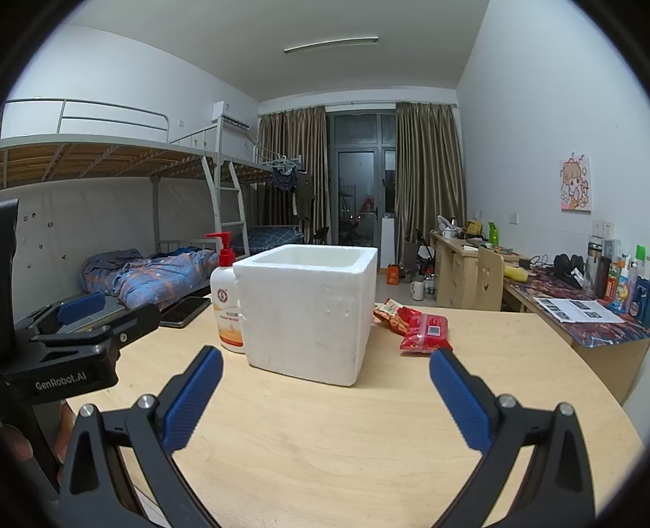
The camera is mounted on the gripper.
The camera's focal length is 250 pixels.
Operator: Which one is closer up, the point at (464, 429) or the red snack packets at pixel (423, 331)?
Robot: the point at (464, 429)
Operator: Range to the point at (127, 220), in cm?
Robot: around 185 cm
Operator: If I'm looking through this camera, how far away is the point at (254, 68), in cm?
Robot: around 251 cm
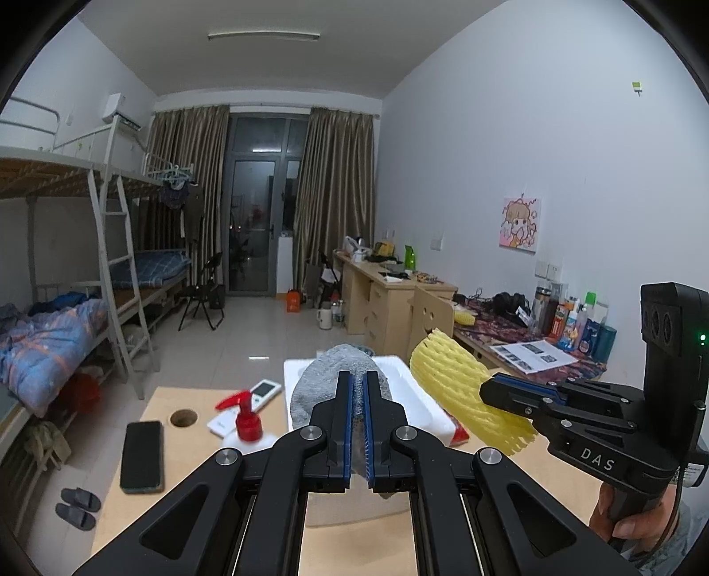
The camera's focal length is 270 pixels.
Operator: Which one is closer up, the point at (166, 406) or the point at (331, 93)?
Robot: the point at (166, 406)
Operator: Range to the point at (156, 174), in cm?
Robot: around 223 cm
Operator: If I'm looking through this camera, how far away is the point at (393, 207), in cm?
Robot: around 304 cm
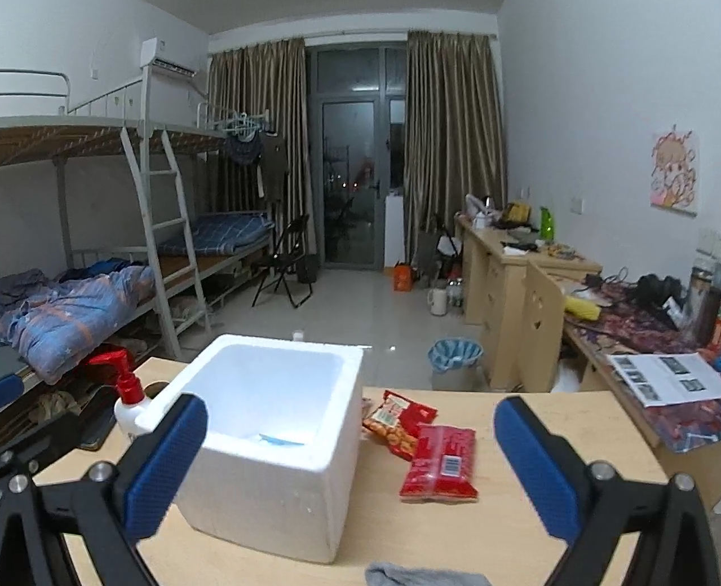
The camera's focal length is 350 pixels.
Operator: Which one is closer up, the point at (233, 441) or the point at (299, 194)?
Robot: the point at (233, 441)
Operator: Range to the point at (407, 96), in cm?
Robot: around 319 cm
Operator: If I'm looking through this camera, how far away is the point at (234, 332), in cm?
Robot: around 243 cm
